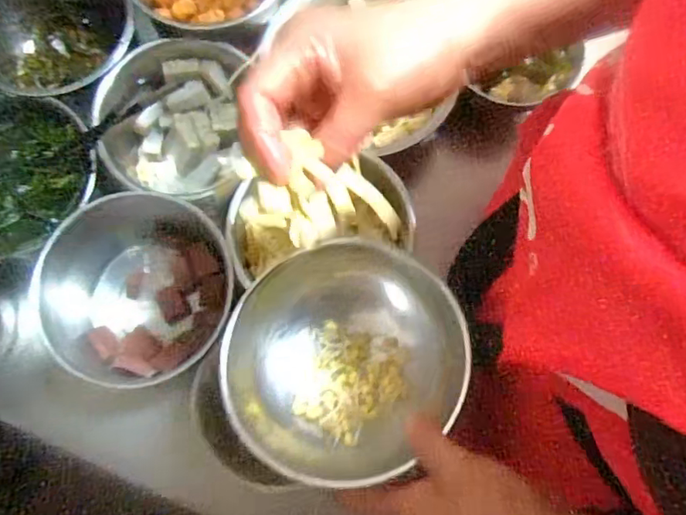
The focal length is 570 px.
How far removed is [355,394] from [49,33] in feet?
1.570

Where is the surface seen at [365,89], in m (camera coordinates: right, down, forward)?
(0.011, -0.081, 0.271)

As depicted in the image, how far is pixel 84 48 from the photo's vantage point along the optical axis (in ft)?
1.952

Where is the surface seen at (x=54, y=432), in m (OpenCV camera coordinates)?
(-0.256, 0.155, 0.501)

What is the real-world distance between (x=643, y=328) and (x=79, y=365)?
0.411 metres

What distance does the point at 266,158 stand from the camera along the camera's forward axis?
0.270 meters

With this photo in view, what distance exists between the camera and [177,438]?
51.0 cm

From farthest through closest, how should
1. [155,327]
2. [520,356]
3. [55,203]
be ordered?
[155,327] > [55,203] > [520,356]

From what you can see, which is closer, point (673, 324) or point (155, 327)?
point (673, 324)

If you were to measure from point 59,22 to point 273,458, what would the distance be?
1.610 ft

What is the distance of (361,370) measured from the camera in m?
0.419

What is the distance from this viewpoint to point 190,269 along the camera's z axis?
0.527 meters

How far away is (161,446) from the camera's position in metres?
0.505

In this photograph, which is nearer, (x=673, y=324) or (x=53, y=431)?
(x=673, y=324)

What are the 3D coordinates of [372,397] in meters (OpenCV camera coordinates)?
(0.021, 0.100, 0.404)

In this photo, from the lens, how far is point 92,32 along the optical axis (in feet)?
1.932

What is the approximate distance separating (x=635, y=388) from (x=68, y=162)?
468 millimetres

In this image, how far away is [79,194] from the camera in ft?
1.602

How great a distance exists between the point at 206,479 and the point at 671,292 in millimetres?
436

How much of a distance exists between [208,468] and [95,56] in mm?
439

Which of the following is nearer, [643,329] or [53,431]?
[643,329]

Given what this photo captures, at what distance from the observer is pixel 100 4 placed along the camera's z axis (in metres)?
0.574

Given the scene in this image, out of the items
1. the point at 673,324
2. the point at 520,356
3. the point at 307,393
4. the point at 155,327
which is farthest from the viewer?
the point at 155,327
